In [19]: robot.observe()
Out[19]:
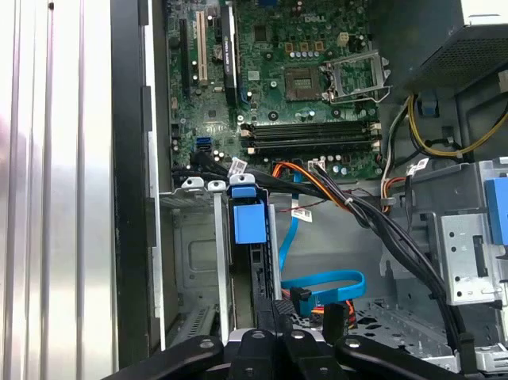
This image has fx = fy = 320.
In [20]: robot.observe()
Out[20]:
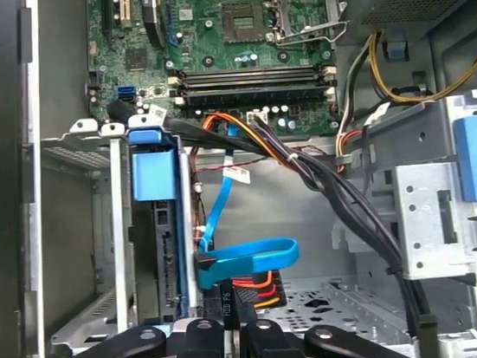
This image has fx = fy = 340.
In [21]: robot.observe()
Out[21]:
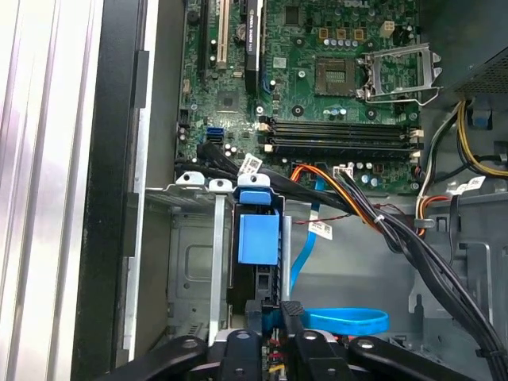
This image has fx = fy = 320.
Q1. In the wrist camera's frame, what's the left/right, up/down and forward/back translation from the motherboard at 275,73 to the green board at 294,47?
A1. Right by 2.0 centimetres, up by 2.8 centimetres, forward by 0.2 centimetres.

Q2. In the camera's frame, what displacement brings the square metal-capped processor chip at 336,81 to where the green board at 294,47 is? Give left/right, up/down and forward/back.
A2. Left by 4.3 centimetres, up by 3.8 centimetres, forward by 0.6 centimetres.

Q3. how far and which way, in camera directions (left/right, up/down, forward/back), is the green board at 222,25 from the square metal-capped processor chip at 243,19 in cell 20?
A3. Left by 2.2 centimetres, down by 0.6 centimetres, forward by 0.1 centimetres.

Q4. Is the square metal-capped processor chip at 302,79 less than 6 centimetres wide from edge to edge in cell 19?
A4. Yes.

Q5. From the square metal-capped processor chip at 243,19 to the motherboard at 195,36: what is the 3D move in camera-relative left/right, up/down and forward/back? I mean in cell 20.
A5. Left by 5.0 centimetres, down by 1.8 centimetres, forward by 0.1 centimetres.

